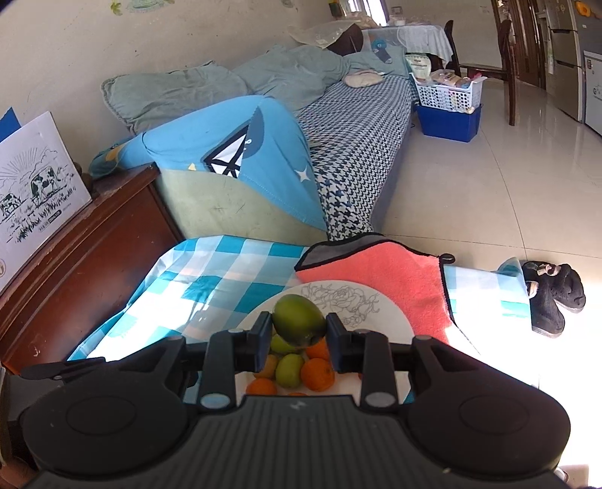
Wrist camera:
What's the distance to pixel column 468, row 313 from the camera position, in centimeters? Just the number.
26.6
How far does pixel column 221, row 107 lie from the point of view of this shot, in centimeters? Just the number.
36.1
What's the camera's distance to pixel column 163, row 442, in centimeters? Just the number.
4.0
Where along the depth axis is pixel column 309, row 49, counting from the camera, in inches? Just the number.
54.6
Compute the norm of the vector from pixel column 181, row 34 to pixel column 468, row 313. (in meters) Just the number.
1.308
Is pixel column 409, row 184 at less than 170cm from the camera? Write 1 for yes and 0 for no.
1
